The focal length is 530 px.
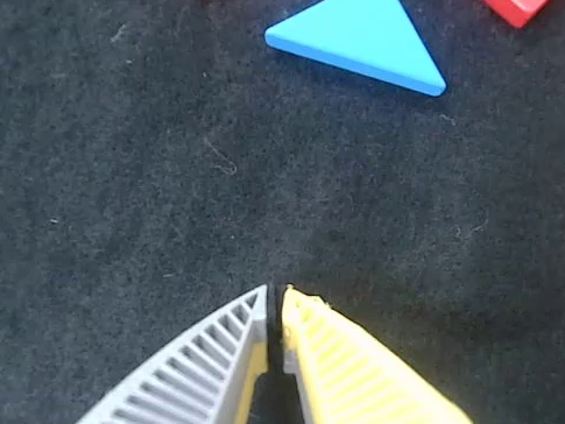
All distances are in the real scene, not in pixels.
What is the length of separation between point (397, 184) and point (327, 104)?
0.028m

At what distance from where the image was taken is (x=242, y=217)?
139 mm

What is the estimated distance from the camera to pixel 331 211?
13.8cm

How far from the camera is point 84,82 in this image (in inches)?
5.74

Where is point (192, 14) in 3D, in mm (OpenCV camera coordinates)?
(-24, -53, 146)

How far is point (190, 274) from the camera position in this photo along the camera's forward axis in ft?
0.455

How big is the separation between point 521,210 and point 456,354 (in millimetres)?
41

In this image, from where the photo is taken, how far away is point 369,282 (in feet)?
0.446

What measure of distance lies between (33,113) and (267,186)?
0.217 ft

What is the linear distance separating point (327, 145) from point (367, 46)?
0.087 feet

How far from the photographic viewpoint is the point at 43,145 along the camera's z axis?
0.145 m

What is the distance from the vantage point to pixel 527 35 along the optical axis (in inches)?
5.49

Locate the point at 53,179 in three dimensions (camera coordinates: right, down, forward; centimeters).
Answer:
(-6.1, -0.8, 14.3)

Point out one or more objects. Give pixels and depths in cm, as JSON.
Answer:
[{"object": "blue triangle", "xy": [361, 39], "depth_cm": 13.3}]

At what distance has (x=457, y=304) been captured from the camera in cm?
13.4
